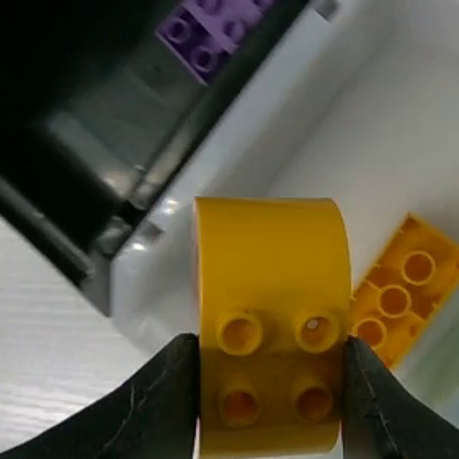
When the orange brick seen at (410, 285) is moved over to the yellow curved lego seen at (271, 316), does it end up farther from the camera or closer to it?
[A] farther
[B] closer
[B]
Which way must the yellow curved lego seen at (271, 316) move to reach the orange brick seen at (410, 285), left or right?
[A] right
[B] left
[A]
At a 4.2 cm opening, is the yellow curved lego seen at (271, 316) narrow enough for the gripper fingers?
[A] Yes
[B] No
[A]
